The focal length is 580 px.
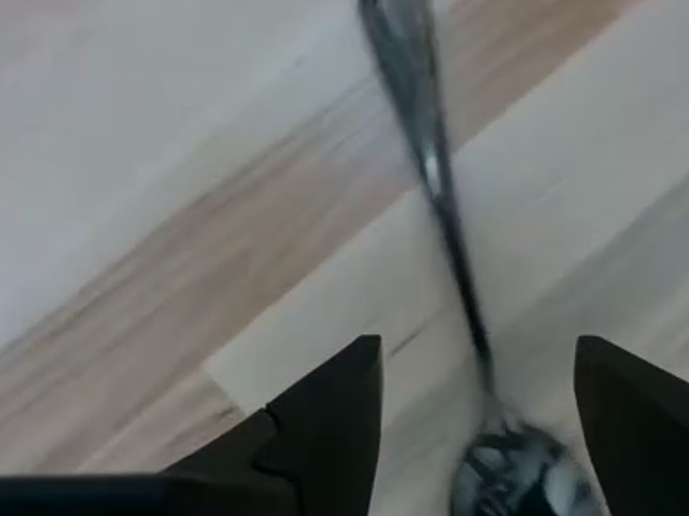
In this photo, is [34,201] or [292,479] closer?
[292,479]

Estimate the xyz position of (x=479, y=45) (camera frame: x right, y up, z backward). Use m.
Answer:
(0.035, 0.054, -0.144)

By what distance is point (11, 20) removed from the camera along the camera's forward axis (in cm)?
15.5

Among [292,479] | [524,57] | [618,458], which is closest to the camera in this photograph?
[292,479]

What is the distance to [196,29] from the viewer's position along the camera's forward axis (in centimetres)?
15.1

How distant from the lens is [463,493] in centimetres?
14.9

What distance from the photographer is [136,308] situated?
0.16 m

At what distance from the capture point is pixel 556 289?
0.15 m

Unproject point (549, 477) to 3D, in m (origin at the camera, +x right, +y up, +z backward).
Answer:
(0.054, -0.058, -0.145)

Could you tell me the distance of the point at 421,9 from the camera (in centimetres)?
14.5

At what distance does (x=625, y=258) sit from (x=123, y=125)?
13.4cm

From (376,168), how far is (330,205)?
1.5 centimetres

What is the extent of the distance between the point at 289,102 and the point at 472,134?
0.155 ft

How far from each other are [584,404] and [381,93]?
9.1 centimetres

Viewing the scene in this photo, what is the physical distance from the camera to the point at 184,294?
15.5 cm

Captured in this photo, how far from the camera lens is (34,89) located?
0.509ft

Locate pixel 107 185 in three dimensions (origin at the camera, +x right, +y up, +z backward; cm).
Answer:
(-5.9, 1.8, -15.5)

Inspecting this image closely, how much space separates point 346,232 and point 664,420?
0.10 meters

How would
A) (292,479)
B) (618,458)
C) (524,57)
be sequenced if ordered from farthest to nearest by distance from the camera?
(524,57)
(618,458)
(292,479)

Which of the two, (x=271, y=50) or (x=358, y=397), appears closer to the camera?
(x=358, y=397)

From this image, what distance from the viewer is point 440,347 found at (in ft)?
0.49

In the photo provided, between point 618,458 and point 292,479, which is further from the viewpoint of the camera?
point 618,458

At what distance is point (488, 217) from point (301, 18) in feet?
0.23
